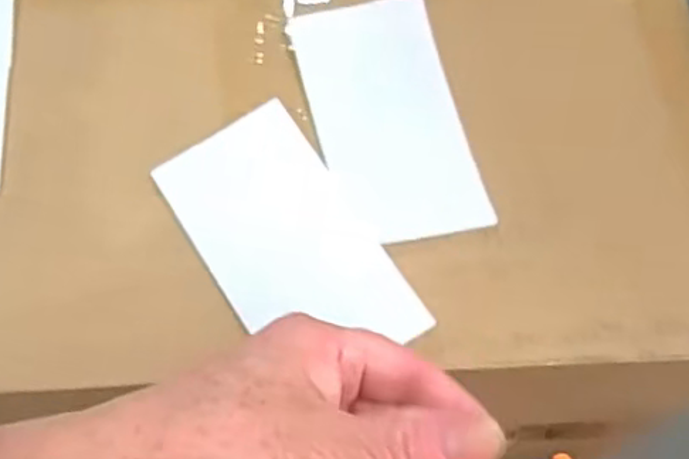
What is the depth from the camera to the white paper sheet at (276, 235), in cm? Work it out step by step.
Opposite edges: (245, 114), (408, 343)
Physical span across the line of sight ≈ 13.8 cm
Span in the image = √((408 - 245)² + (343 - 114)²) = 281 px
Focal length ≈ 830 px
Distance from the camera = focal length × physical span / span in the image = 830 × 13.8 / 281 = 40.8 cm
